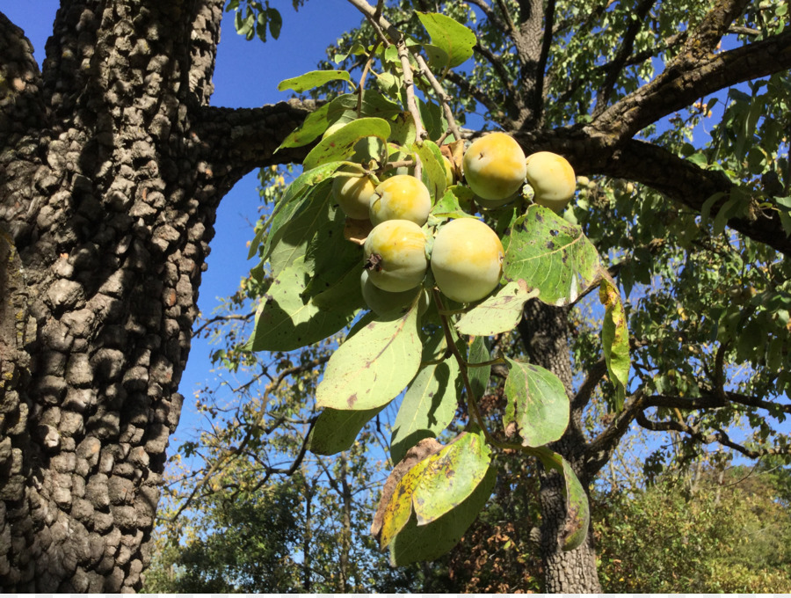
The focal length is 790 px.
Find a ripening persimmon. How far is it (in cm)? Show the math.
Position in the image: (467, 259)
Edge pixels: (467, 218), (467, 302)
Apparent size = 302 - 218 = 84 px
Actual size ≈ 4.5 cm
Distance from the camera = focal length × actual size / apparent size = 790 × 4.5 / 84 = 42.3 cm
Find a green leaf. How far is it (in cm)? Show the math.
Position in the image: (614, 339)
Edge pixels: (607, 276), (621, 408)
Apparent size = √((621 - 607)² + (408 - 276)²) = 133 px
Actual size ≈ 7.7 cm
Distance from the camera = focal length × actual size / apparent size = 790 × 7.7 / 133 = 45.7 cm
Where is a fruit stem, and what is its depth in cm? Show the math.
Position in the image: (468, 384)
Edge pixels: (431, 289), (507, 449)
Apparent size = √((507 - 431)² + (449 - 289)²) = 177 px
Actual size ≈ 10.4 cm
Distance from the camera = focal length × actual size / apparent size = 790 × 10.4 / 177 = 46.4 cm
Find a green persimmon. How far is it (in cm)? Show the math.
Position in the image: (395, 255)
Edge pixels: (395, 292), (396, 220)
Apparent size = √((396 - 395)² + (292 - 220)²) = 72 px
Actual size ≈ 3.8 cm
Distance from the camera = focal length × actual size / apparent size = 790 × 3.8 / 72 = 41.7 cm
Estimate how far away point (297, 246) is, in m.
0.531
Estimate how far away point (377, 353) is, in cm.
44.1
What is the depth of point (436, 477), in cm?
42.3
